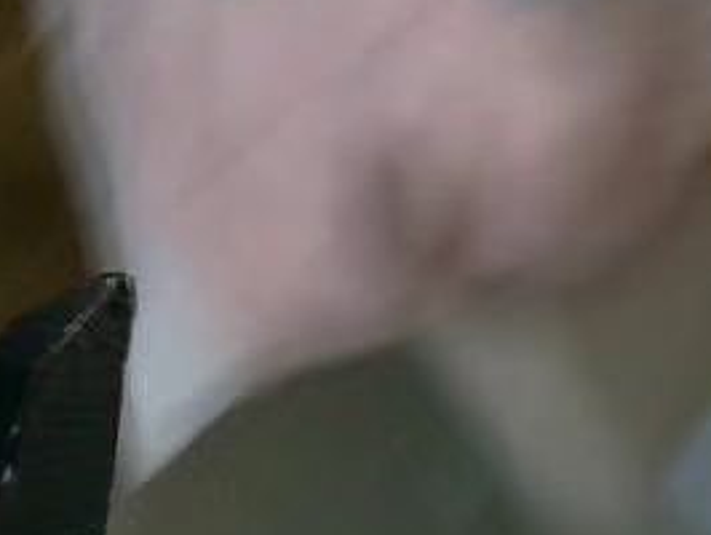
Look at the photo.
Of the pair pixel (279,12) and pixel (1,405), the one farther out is pixel (279,12).
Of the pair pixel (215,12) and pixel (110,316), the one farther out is pixel (215,12).
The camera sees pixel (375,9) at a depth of 22 centimeters.
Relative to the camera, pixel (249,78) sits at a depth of 24 centimeters.
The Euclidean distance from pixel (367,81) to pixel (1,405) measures 15 centimeters.
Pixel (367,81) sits 22 centimeters from the camera.
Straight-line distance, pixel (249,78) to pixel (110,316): 14 centimeters.
